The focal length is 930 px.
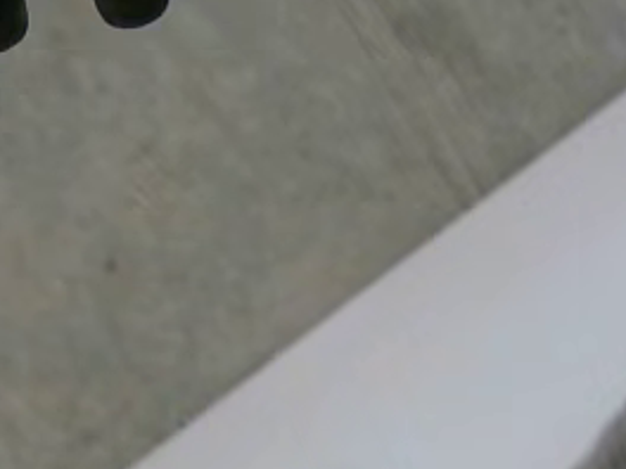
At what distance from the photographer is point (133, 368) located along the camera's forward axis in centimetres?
52.1

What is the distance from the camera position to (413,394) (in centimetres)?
38.4

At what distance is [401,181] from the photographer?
0.574 metres

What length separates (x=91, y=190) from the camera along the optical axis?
0.514 metres

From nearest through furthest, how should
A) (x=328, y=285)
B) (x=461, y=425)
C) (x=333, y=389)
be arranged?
(x=461, y=425) < (x=333, y=389) < (x=328, y=285)

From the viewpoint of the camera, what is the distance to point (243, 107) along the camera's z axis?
541 millimetres

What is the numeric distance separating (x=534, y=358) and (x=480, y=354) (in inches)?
1.43

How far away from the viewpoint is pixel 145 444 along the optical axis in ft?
1.712

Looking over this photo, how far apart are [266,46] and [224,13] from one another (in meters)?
0.030

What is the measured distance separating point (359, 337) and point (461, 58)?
20.0cm

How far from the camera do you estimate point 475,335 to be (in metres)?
0.401

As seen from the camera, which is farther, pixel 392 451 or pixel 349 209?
pixel 349 209

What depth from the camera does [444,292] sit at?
0.475 metres

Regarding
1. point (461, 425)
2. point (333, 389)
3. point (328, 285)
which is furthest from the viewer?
point (328, 285)

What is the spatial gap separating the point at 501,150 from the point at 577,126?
2.20 inches

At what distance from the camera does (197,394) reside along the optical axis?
532 mm

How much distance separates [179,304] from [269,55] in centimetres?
15.2

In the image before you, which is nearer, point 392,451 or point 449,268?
point 392,451

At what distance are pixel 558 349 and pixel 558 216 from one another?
0.141 meters

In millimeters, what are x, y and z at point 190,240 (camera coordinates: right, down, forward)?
(-70, 4, 532)

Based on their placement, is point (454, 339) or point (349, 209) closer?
point (454, 339)

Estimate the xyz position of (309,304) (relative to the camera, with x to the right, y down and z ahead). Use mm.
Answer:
(-2, 42, 554)

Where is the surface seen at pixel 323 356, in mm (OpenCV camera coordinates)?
(6, 66, 495)
